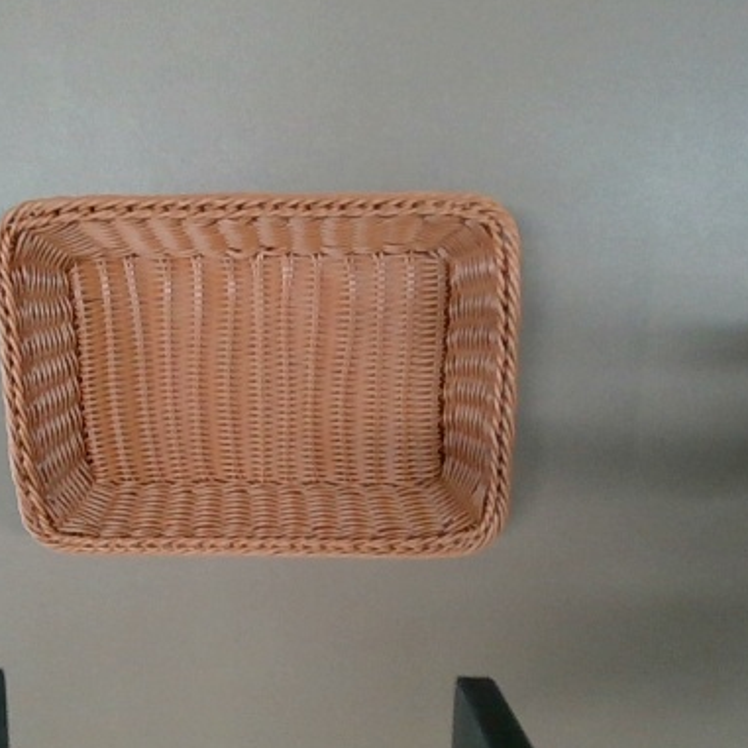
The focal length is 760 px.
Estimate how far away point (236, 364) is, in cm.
57.0
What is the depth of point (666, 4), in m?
0.507
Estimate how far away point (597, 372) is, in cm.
56.6
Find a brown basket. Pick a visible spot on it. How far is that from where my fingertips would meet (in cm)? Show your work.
Where the fingertips would meet: at (231, 718), depth ≈ 16.4 cm
Brown basket: at (244, 374), depth ≈ 57.2 cm
Ahead = object depth - fingertip depth = 57.2 - 16.4 = 40.8 cm
Right of the fingertips ≈ -1.6 cm
Down from the fingertips ≈ -10.5 cm
Straight-line distance = sqrt(ahead^2 + right^2 + down^2) = sqrt(40.8^2 + (-1.6)^2 + (-10.5)^2) = 42.2 cm
